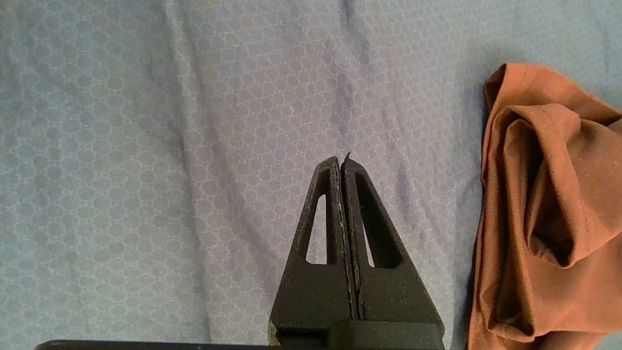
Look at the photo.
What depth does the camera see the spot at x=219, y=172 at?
I'd estimate 17 cm.

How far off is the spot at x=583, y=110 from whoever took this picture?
The camera is 27 cm from the spot at x=583, y=110.

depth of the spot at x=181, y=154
Looks like 16 cm.

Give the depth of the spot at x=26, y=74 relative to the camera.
14 cm or so.

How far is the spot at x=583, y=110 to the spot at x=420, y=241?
That's roughly 19 cm.

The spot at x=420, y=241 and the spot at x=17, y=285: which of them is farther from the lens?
The spot at x=420, y=241 lies farther out.

